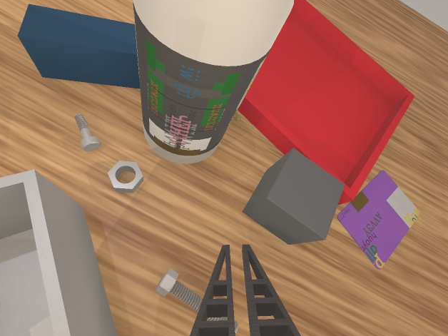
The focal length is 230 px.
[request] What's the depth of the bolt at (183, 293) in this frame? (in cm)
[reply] 13.6 centimetres
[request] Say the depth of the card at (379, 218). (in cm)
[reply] 20.8 centimetres
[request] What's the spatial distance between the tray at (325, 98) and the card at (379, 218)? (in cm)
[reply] 13.1 centimetres
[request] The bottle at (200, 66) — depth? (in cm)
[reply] 8.9 centimetres
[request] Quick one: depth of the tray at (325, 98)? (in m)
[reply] 0.246 metres
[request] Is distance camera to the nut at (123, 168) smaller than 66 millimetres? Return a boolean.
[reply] false
